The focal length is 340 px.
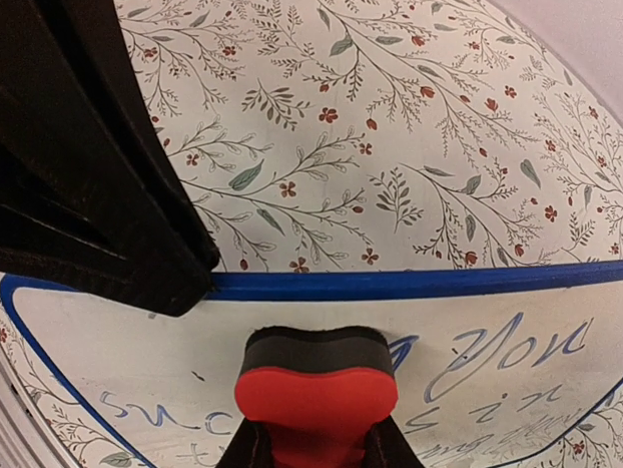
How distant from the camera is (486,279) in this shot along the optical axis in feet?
0.26

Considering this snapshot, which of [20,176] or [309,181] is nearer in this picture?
[20,176]

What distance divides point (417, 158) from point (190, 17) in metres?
0.29

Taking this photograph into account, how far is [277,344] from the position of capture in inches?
3.06

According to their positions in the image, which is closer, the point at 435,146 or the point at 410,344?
the point at 410,344

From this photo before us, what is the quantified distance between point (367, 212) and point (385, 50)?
182 mm

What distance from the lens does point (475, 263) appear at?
262mm

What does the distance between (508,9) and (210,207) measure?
1.571 ft

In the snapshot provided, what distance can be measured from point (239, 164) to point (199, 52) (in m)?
0.14

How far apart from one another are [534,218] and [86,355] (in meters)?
0.34

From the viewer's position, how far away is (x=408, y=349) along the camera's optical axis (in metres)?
0.09

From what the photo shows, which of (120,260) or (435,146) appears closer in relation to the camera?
(120,260)

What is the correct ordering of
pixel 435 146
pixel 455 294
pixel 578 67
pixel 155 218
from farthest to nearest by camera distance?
pixel 578 67, pixel 435 146, pixel 455 294, pixel 155 218

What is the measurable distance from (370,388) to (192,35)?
37.4cm

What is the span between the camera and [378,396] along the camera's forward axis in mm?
69

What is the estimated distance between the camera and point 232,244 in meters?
0.26

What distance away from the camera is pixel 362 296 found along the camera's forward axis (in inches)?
3.11

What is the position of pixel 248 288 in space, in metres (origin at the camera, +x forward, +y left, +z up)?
(0.078, 0.014, -0.013)

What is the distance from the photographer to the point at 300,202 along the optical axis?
0.881 feet

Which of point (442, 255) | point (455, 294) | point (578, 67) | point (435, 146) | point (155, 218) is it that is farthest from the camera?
point (578, 67)

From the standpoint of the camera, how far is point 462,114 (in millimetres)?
298

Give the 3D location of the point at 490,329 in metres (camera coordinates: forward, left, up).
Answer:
(0.089, -0.053, -0.028)

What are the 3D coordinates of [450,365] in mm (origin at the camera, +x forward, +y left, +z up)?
(99, -45, -42)
